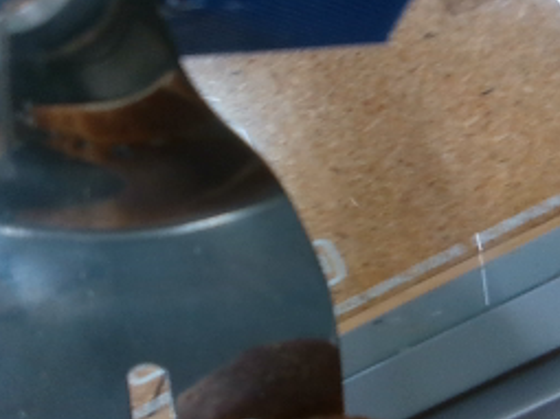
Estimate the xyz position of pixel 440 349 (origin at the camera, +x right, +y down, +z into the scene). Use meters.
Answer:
(0.036, 0.031, 0.152)

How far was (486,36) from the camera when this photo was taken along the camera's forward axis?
20.7cm

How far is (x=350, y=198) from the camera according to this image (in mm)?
217

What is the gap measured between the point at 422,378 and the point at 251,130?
99mm

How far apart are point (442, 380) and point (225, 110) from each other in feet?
0.359

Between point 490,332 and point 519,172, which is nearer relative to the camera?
point 490,332

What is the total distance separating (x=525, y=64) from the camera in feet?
0.681

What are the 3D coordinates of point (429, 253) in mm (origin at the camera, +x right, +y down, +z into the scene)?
(48, 14, 219)

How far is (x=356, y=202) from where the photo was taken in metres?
0.217

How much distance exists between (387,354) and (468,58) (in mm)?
102

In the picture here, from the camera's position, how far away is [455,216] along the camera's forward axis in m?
0.216

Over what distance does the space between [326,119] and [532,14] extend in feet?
0.225

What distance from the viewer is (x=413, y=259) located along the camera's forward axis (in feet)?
0.719

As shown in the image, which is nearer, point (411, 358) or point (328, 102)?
point (411, 358)

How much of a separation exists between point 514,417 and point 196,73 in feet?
0.445

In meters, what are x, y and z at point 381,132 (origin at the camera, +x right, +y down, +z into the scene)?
(0.032, -0.024, 0.213)

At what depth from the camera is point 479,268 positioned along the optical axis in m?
0.153

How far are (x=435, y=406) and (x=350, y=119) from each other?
9.6 centimetres

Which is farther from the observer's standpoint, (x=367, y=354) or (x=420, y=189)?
(x=420, y=189)

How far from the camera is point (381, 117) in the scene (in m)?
0.213

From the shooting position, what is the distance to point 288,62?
0.693 ft
